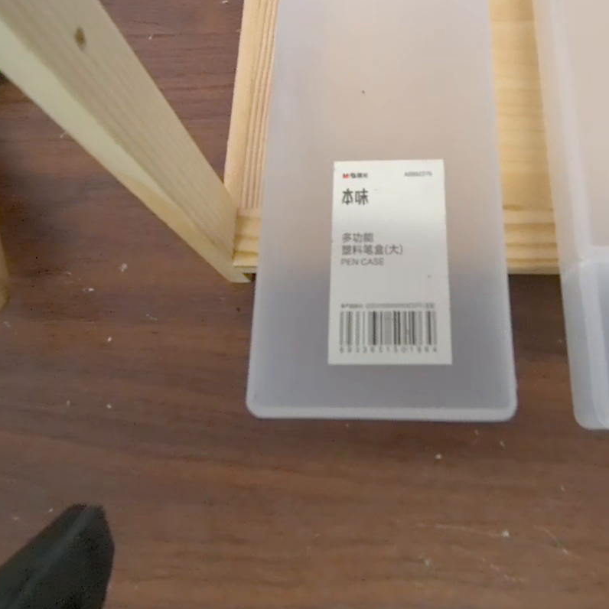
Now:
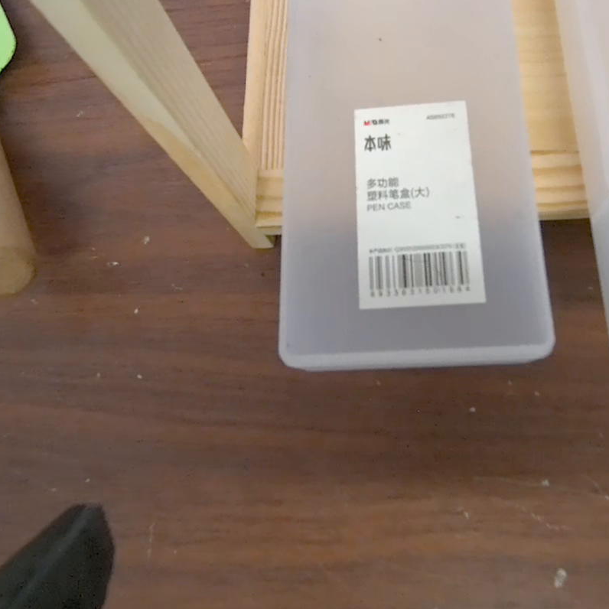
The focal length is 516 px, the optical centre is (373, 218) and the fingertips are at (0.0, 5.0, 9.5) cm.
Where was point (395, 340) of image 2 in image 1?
[362, 396]
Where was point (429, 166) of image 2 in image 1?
[404, 223]
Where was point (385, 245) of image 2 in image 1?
[356, 300]
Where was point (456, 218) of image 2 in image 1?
[427, 277]
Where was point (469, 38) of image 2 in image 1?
[450, 96]
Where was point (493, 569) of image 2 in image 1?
out of view
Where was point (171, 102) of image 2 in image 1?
[146, 157]
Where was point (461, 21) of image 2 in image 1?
[444, 78]
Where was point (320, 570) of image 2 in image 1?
out of view
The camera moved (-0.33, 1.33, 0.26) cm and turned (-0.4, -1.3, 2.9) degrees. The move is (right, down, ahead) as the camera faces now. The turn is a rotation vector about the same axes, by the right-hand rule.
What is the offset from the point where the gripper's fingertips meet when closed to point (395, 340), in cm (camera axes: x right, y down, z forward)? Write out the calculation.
Match in image 1: (362, 396)
Lens distortion: small
Without the rotation = (362, 396) rotated by (0.4, 1.3, -2.9) degrees = (383, 392)
Parallax in y = 392 − 340 = 52 px
Pixels from centre = 392 − 218 = 174 px
Depth = (focal length × move down − pixels from centre × move ahead) ÷ parallax = (516 × 1.33 − 174 × 0.26) ÷ 52 = (686.28 − 45.24) ÷ 52 = 641.04 ÷ 52 = 12.3 cm
Right of the camera ≈ 0.5 cm
Down from the camera ≈ 2.7 cm
From the fingertips = (right, down, depth) − fingertips = (0.5, 2.7, 12.3) − (0.0, 5.0, 9.5) = (0.5, -2.3, 2.8) cm
Between the fingers? no
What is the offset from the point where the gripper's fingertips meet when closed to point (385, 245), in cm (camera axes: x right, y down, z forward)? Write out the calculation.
Match in image 1: (356, 300)
Lens distortion: small, but non-square pixels can throw off triangulation
Depth by eye ≈ 13.7 cm
Right of the camera = (x − centre x) × depth ÷ focal length = (385 − 373) × 13.7 ÷ 516 = 0.3 cm
Down from the camera = (y − centre y) × depth ÷ focal length = (245 − 218) × 13.7 ÷ 516 = 0.7 cm
From the fingertips = (right, down, depth) − fingertips = (0.3, 0.7, 13.7) − (0.0, 5.0, 9.5) = (0.3, -4.3, 4.2) cm
Between the fingers? no
